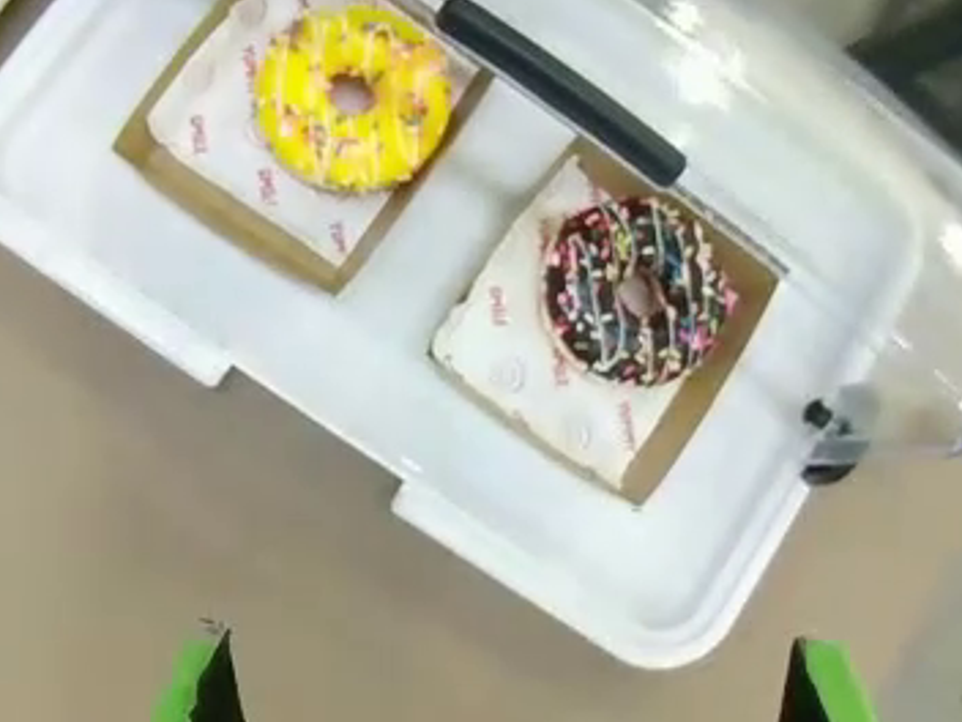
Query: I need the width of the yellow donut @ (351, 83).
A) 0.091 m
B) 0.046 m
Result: A)
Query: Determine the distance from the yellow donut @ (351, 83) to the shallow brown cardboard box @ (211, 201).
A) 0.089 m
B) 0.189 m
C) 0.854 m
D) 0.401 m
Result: A)
